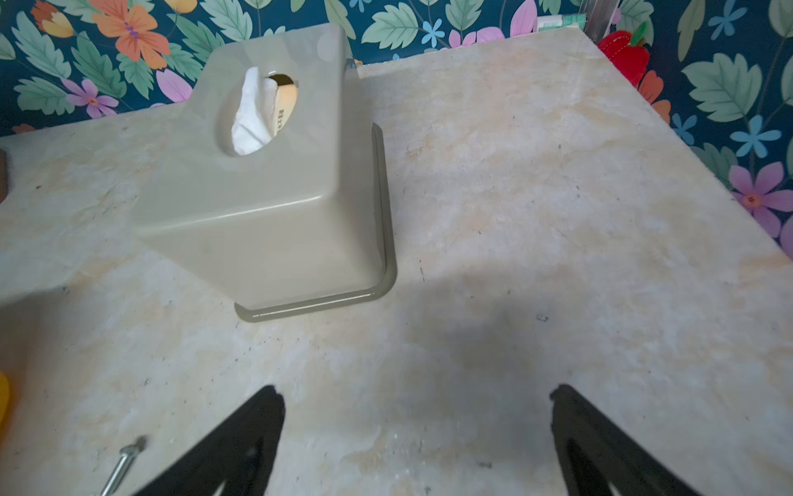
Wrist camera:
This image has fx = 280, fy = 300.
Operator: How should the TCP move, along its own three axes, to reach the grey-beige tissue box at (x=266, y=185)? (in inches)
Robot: 2.9 in left, 2.0 in up, 3.0 in forward
